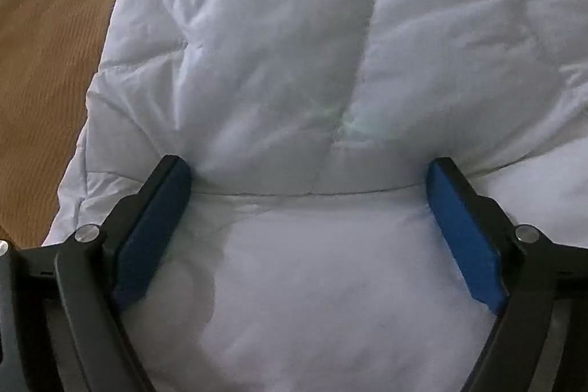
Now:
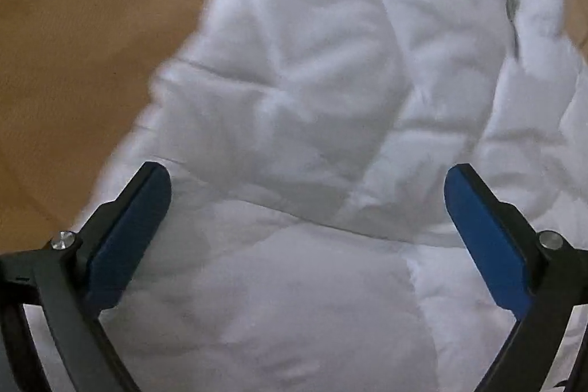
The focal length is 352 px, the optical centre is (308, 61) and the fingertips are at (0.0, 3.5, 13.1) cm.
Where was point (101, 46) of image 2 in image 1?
[51, 84]
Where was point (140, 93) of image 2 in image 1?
[83, 113]
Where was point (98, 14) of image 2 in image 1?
[43, 57]
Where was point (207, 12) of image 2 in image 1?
[115, 5]
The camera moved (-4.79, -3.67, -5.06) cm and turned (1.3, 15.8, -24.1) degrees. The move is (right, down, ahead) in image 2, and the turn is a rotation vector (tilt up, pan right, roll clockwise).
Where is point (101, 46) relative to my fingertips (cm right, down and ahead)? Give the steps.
Same point in image 1: (51, 84)
Lens distortion: too large to triangulate
Depth ≈ 14.5 cm
Right of the camera ≈ -9.7 cm
Down from the camera ≈ -0.7 cm
From the fingertips = (right, down, depth) - fingertips = (-9.7, -0.7, 14.5) - (0.0, 3.5, 13.1) = (-9.7, -4.2, 1.4) cm
Would closing now pinch that exact spot? no
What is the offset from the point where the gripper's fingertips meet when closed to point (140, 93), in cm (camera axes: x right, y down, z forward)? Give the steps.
Same point in image 1: (83, 113)
Lens distortion: too large to triangulate
Depth ≈ 14.5 cm
Right of the camera ≈ -7.6 cm
Down from the camera ≈ 1.5 cm
From the fingertips = (right, down, depth) - fingertips = (-7.6, 1.5, 14.5) - (0.0, 3.5, 13.1) = (-7.6, -2.0, 1.4) cm
Would closing now pinch that exact spot? no
